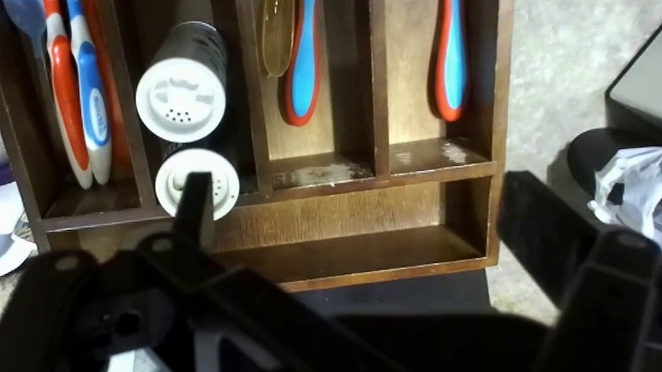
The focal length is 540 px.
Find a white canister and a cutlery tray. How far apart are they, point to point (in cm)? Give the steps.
White canister: pixel (181, 86), depth ~ 24.1 cm
Cutlery tray: pixel (366, 209), depth ~ 37.4 cm
Gap in the image plane ~ 13.4 cm
Depth gap = 37.4 - 24.1 = 13.3 cm
Distance = sqrt(gap in the image plane**2 + depth gap**2) = sqrt(13.4**2 + 13.3**2) = 18.9 cm
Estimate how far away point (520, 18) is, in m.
1.003
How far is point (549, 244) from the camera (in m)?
0.133
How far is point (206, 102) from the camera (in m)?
0.244
